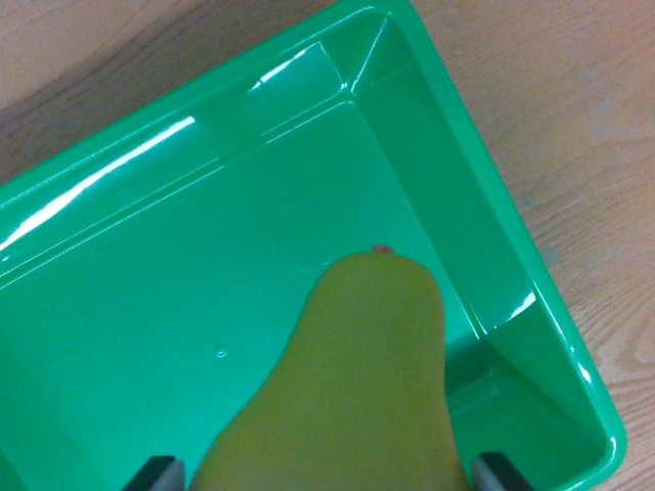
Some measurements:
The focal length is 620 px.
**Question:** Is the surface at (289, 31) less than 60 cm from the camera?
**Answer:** yes

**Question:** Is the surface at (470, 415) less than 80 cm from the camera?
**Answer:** yes

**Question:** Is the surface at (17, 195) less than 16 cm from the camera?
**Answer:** no

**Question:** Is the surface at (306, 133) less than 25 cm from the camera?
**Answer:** no

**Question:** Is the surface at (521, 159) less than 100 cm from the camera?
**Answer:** yes

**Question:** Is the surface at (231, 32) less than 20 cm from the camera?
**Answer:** no

